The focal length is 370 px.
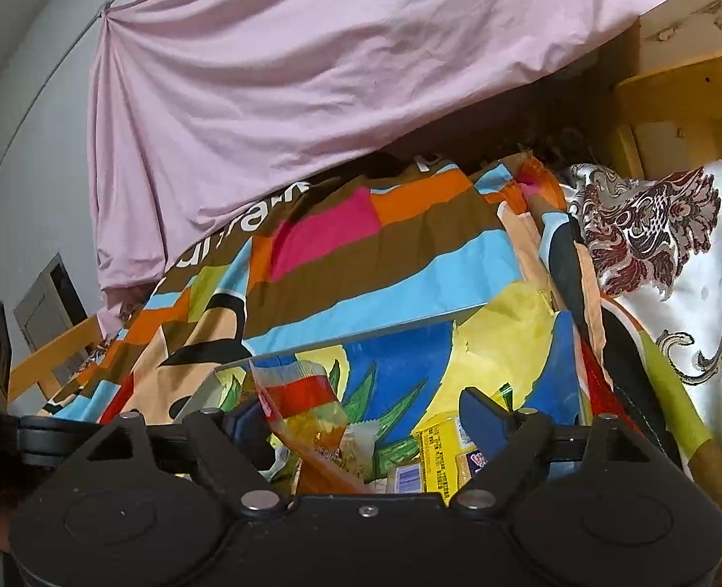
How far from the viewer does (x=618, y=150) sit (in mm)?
380

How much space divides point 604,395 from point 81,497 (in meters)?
0.20

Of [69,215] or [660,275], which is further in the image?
[69,215]

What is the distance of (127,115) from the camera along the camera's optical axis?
787 millimetres

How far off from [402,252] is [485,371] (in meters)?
0.16

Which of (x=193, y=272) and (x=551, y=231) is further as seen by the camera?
(x=193, y=272)

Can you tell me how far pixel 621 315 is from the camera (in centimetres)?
17.2

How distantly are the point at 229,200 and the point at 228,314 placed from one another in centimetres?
23.0

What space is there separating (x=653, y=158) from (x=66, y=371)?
1.14 meters

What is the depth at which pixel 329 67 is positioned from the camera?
0.45 m

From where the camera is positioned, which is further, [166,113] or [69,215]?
[69,215]

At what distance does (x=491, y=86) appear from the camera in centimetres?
36.0

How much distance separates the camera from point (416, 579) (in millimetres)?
38

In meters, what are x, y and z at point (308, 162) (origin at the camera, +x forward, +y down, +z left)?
(0.505, -0.189, 0.076)

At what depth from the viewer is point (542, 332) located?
205mm

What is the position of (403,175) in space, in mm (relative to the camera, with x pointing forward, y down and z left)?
(472, -157, -56)

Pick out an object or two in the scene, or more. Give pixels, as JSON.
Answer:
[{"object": "red-striped packet", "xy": [297, 393]}]

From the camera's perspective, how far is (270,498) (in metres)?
0.06
